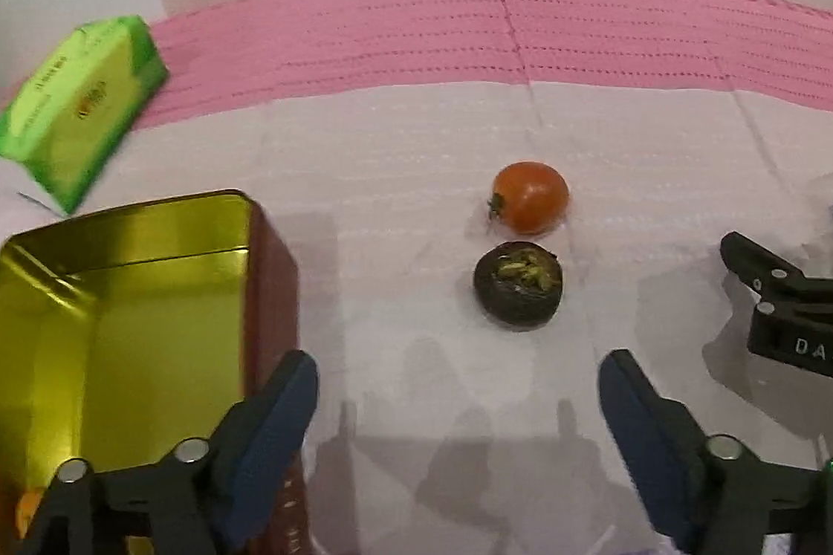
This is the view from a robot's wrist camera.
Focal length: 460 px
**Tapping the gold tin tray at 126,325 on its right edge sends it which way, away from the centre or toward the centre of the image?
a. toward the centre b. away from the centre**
b

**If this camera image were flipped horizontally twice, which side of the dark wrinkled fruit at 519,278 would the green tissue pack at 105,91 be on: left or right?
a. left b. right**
a

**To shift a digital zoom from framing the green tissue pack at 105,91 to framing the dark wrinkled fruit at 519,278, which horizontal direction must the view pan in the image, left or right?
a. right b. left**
a

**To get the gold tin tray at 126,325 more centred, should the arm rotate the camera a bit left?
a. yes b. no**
a

